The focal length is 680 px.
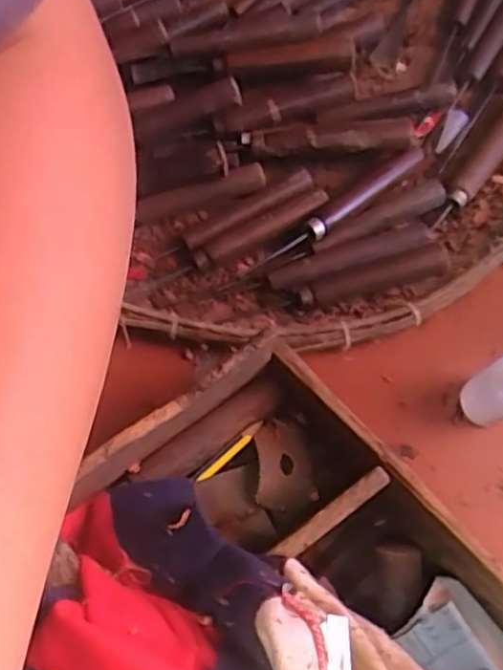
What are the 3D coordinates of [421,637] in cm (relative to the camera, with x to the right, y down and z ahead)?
(8.3, 14.8, 33.1)

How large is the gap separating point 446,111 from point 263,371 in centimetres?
26.9

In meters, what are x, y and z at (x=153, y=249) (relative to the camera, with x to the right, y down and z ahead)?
(-0.071, -0.061, 0.491)

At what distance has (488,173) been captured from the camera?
0.52m

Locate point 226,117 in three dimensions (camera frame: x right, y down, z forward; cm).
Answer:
(-1.9, -15.9, 50.5)

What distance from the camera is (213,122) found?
506 millimetres

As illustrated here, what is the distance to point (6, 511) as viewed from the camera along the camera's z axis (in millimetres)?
154

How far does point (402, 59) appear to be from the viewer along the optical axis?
554 millimetres

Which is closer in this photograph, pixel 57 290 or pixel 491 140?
pixel 57 290

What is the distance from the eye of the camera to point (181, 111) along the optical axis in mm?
512

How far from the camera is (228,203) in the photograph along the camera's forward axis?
50.3cm

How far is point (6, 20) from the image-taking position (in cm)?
16.6

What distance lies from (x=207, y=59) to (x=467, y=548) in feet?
1.23

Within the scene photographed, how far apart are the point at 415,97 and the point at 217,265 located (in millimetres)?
201

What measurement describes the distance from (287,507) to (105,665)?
0.536 ft

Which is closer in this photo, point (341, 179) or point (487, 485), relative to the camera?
point (487, 485)

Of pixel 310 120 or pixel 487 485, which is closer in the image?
pixel 487 485

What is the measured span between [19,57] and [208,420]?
10.32 inches

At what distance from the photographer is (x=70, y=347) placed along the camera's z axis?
0.18 meters

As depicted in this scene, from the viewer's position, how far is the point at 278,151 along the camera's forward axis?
1.616 ft

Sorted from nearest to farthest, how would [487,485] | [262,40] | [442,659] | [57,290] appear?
[57,290] → [442,659] → [487,485] → [262,40]

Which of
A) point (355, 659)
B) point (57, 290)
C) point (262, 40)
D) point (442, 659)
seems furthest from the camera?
point (262, 40)
